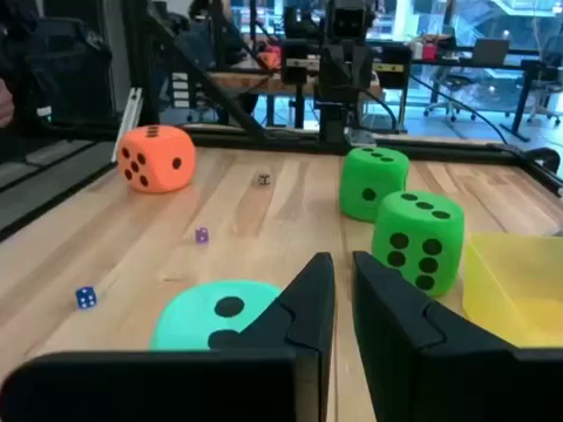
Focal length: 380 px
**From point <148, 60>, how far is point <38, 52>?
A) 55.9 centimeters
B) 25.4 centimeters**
B) 25.4 centimeters

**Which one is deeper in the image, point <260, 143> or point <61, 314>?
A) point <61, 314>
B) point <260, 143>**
B) point <260, 143>

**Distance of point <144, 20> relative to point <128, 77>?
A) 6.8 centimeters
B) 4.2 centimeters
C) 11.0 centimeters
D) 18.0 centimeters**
C) 11.0 centimeters

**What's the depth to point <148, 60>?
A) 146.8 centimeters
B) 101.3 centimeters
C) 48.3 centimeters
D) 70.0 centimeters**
D) 70.0 centimeters

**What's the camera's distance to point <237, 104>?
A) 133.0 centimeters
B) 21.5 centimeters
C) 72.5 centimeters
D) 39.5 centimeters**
C) 72.5 centimeters

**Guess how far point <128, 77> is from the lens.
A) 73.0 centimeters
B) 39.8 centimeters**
A) 73.0 centimeters

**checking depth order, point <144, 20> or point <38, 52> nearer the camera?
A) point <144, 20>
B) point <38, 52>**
A) point <144, 20>

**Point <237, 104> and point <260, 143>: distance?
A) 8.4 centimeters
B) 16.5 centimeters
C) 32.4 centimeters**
A) 8.4 centimeters

